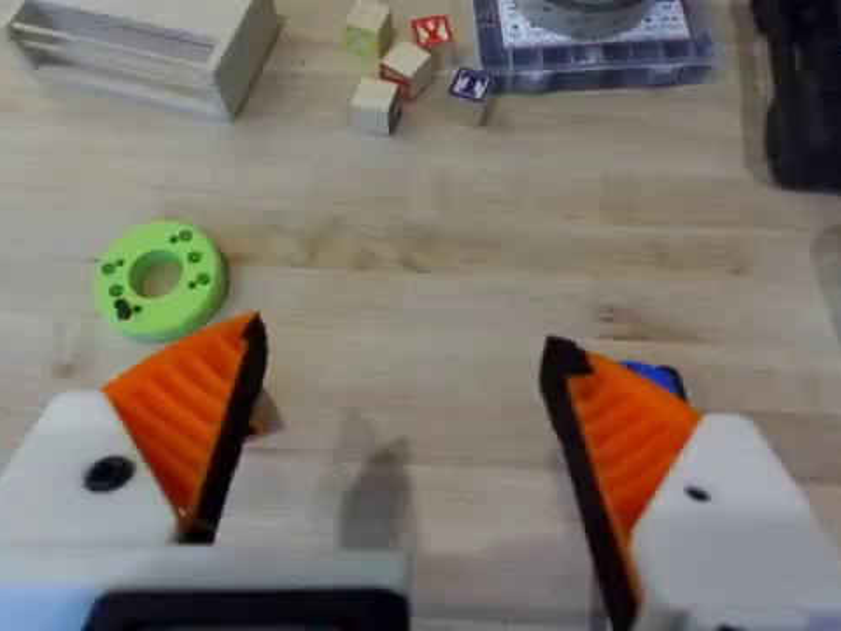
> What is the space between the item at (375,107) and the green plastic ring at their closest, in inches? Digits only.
5.8
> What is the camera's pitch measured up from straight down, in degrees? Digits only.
22
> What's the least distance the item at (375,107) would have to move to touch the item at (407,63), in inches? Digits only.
0.4
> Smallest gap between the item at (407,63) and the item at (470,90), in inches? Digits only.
1.0
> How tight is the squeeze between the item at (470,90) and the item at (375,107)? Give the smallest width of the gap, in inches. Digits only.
1.5
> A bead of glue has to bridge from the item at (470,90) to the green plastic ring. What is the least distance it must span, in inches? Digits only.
8.2
